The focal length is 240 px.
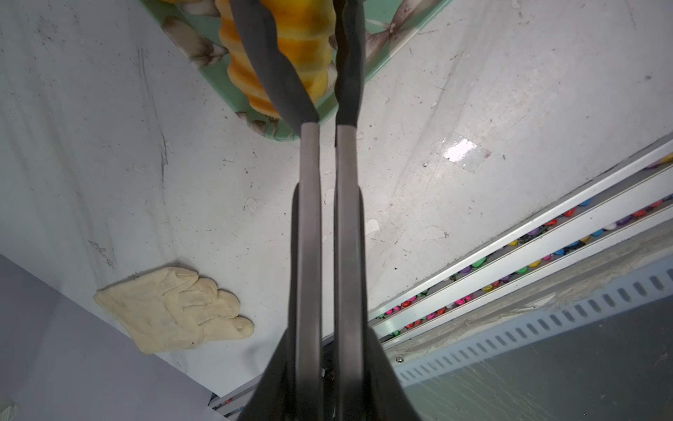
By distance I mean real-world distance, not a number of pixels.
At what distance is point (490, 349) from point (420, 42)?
30.2cm

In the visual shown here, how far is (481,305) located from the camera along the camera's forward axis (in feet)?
0.815

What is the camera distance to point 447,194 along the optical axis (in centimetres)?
19.8

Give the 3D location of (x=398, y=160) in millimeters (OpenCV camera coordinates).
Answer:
(56, -36, 194)

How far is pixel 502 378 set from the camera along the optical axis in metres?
0.286

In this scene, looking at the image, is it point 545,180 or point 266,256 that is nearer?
point 545,180

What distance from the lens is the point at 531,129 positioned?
16.6cm

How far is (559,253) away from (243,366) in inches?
17.64

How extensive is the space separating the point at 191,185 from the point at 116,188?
101 mm

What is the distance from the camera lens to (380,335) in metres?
0.300

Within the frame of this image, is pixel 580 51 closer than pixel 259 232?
Yes

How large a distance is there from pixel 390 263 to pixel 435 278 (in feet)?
0.162

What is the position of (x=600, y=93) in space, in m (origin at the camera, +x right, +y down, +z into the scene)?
(0.172, -0.067, 0.150)

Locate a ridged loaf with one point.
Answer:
[238,69]

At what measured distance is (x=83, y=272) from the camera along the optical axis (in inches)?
14.31

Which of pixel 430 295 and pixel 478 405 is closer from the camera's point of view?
pixel 430 295

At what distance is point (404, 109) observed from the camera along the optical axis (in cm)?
17.6

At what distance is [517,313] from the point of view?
23.6cm
